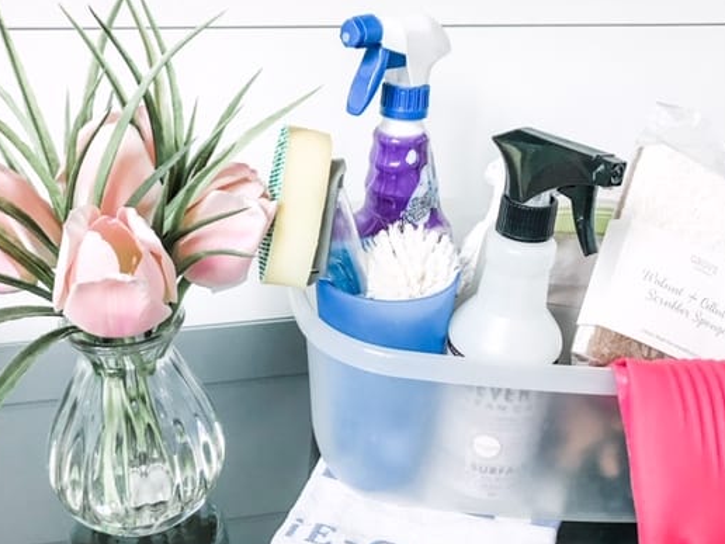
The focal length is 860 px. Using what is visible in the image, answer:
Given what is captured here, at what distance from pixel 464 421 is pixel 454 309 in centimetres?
9

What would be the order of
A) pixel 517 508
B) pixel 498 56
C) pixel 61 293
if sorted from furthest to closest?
1. pixel 498 56
2. pixel 517 508
3. pixel 61 293

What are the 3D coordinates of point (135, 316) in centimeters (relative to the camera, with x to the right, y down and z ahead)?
(-12, 2, 44)

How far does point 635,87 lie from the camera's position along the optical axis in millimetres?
748

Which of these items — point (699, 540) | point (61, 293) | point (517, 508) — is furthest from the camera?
point (517, 508)

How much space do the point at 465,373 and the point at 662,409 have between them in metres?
0.12

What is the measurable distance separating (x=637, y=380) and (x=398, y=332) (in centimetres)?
15

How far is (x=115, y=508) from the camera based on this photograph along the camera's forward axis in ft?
1.73

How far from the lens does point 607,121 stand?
2.48ft

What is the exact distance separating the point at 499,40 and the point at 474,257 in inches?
7.4

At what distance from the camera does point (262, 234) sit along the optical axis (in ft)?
1.54

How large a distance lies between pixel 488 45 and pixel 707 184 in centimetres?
21

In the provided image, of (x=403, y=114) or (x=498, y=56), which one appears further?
(x=498, y=56)

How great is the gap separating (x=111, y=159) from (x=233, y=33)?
238mm

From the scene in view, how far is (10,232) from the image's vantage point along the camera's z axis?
0.46m

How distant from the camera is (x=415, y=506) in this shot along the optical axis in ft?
1.94

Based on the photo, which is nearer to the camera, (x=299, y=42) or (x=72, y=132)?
(x=72, y=132)

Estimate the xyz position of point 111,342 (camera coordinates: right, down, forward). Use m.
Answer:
(-0.14, 0.04, 0.48)

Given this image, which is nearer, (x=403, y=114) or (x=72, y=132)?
(x=72, y=132)

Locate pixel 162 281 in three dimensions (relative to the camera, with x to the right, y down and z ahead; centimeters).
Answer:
(-10, 1, 44)

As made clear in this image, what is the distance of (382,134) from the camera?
59 cm

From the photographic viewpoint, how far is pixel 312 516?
580 mm

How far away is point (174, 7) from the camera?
62 centimetres
